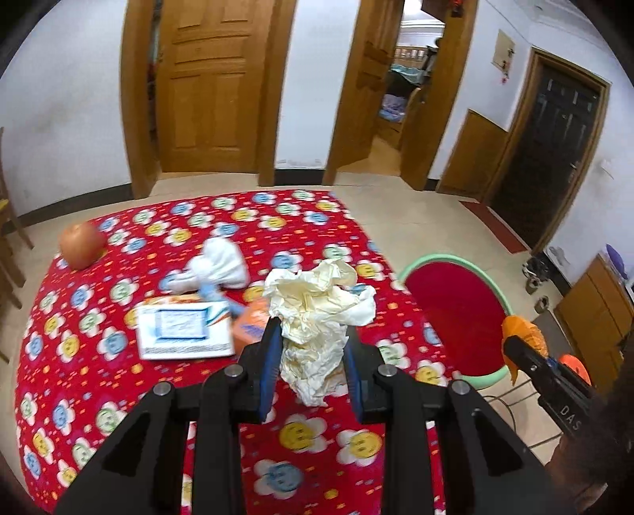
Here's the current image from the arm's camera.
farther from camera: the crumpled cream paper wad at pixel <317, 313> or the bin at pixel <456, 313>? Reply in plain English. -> The bin is further away.
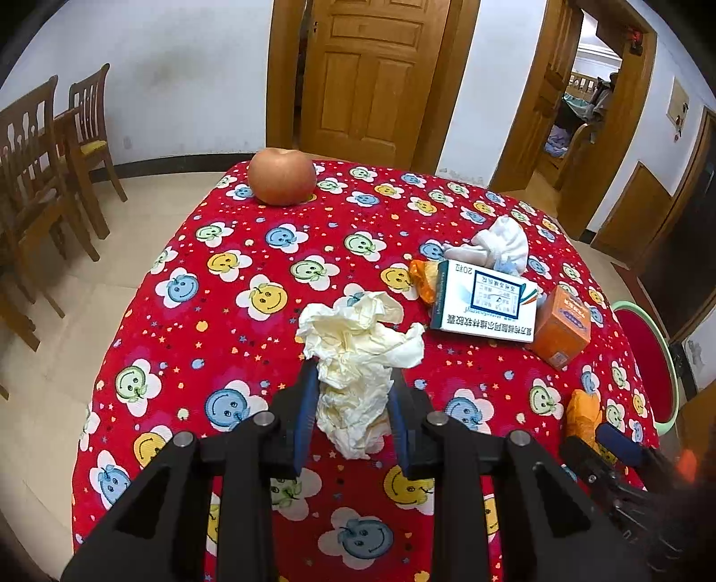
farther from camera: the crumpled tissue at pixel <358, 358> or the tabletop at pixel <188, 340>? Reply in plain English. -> The tabletop is further away.
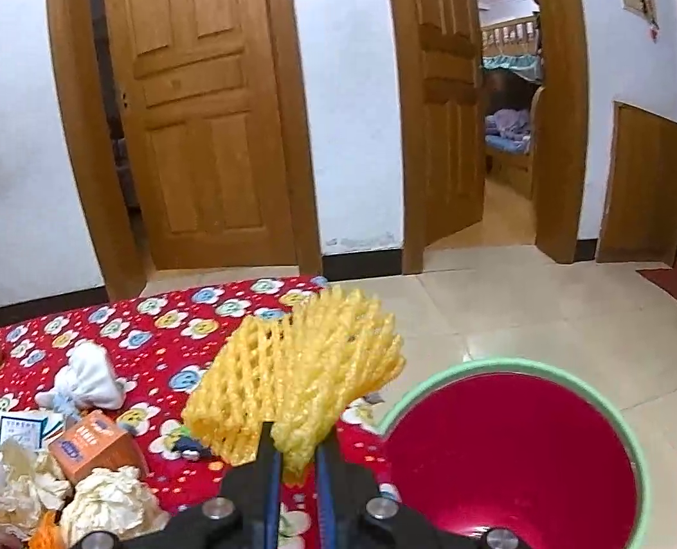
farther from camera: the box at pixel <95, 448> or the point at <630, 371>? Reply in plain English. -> The point at <630, 371> is further away.
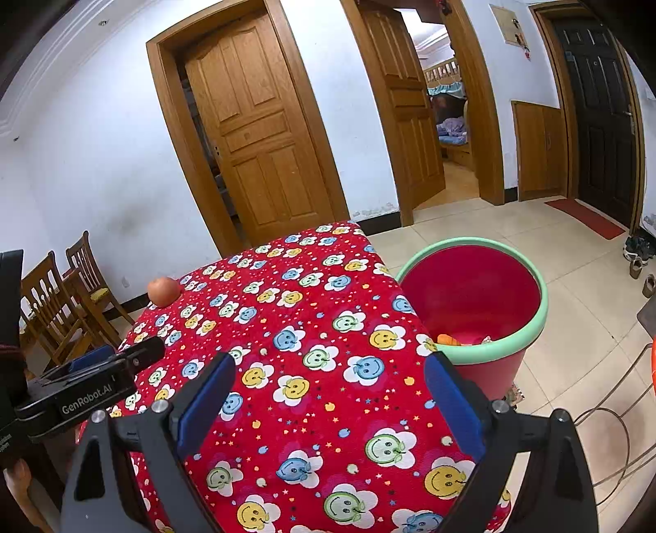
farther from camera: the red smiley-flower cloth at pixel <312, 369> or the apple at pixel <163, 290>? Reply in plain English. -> The apple is further away.
